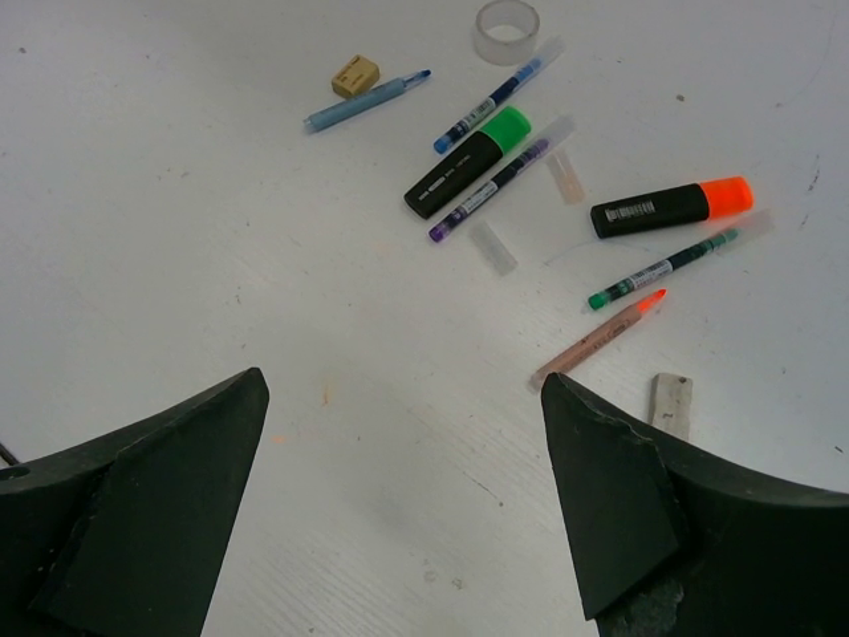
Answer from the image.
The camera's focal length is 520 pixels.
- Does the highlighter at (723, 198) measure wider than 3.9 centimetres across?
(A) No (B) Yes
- (A) No
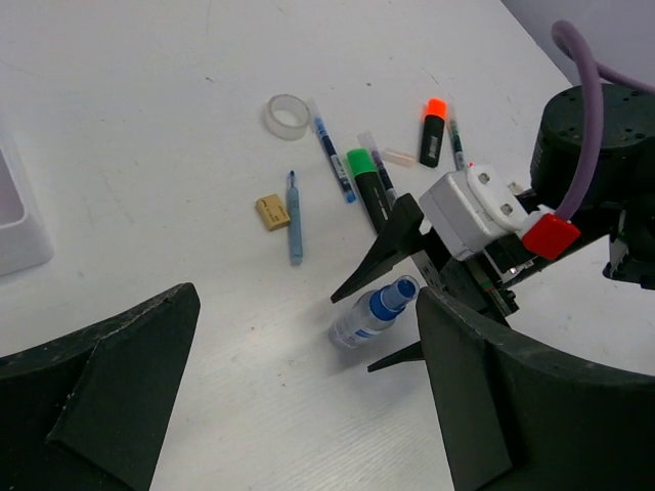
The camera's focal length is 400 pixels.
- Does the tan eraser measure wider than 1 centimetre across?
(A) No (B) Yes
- (B) Yes
